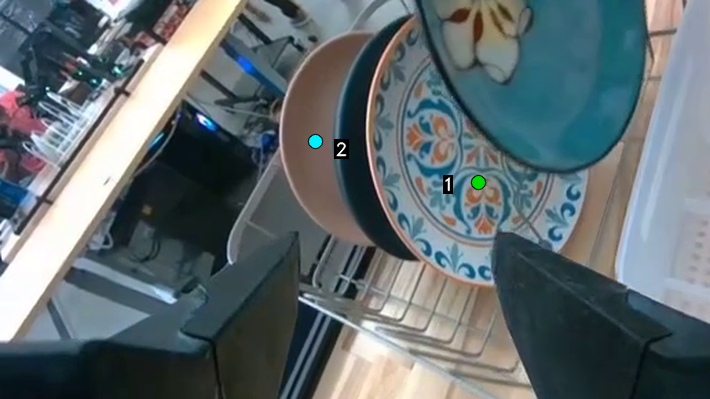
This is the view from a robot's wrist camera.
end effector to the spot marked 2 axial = 26 cm.
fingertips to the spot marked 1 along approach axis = 20 cm.
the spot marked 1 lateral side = Right.
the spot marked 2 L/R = Left.
